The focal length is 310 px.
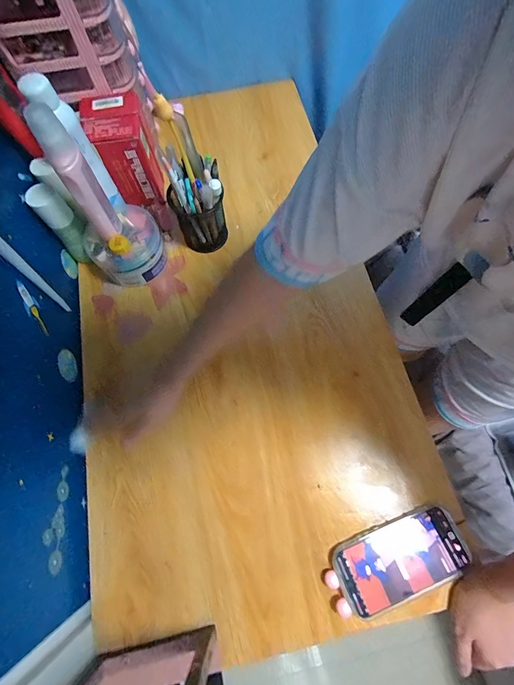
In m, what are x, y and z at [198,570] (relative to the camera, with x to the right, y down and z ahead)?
(-0.078, 0.306, 0.419)

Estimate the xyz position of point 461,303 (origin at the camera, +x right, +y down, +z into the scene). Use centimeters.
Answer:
(31.4, -6.1, 48.0)

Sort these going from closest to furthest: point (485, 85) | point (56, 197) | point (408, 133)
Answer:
point (485, 85), point (408, 133), point (56, 197)

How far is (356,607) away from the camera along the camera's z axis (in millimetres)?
383

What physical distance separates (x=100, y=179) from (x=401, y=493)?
0.67 metres

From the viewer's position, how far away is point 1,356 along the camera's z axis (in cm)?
42.5

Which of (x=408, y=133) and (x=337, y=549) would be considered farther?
(x=337, y=549)

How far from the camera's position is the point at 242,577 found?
0.41 metres

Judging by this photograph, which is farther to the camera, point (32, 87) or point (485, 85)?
point (32, 87)

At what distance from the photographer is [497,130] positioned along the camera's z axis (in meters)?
0.17

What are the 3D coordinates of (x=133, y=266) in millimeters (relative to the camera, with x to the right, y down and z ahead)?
(-207, -127, 522)

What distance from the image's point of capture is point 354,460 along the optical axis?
0.46 metres

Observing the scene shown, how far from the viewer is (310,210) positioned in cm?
26.8

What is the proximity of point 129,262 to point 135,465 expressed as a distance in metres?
0.32

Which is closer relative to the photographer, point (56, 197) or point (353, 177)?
point (353, 177)

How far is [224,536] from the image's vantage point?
1.413 ft

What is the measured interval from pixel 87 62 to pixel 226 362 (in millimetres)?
532

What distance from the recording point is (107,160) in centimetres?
51.2

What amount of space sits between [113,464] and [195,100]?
32.93 inches

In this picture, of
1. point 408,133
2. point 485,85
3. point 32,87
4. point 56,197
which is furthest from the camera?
point 56,197

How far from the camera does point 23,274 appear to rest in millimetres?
428

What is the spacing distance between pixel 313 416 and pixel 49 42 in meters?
0.71

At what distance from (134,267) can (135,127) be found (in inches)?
8.63
